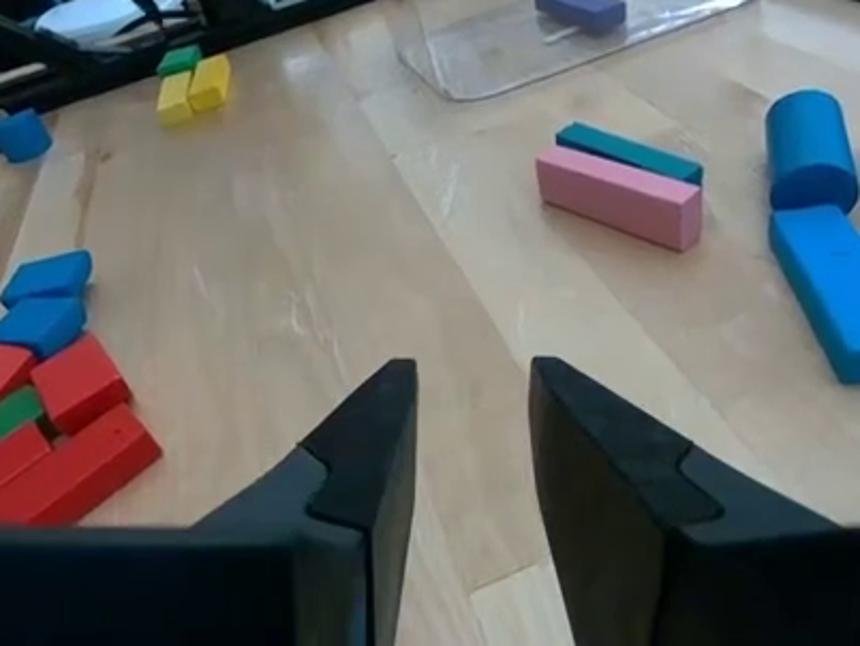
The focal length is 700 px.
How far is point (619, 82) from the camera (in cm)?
40.9
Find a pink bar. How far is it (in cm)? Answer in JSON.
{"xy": [604, 189], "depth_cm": 29.5}
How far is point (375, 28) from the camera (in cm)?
58.8
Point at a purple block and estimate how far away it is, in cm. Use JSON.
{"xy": [576, 5], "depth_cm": 42.3}
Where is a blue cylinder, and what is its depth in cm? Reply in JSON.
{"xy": [814, 176], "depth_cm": 26.1}
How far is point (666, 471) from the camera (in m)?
0.069
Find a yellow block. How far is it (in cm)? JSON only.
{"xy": [210, 88], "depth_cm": 52.0}
